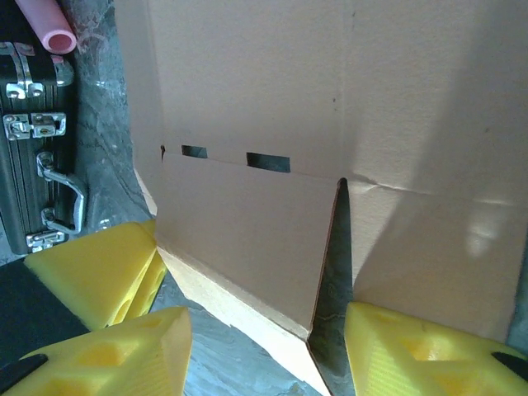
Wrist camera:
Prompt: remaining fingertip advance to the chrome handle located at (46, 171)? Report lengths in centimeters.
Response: 20 centimeters.

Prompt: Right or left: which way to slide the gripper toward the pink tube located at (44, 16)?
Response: Left.

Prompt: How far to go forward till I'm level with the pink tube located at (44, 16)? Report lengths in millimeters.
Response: 183 millimeters.

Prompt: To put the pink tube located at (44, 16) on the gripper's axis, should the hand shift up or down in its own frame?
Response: Up.

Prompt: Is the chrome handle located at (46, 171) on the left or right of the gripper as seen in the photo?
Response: Left.

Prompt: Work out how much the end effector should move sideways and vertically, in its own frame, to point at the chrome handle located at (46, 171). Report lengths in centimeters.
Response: Left: 20 centimeters; down: 3 centimeters.

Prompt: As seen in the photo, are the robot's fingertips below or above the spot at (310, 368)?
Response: Above.

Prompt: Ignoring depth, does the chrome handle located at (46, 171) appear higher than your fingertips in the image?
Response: Yes.

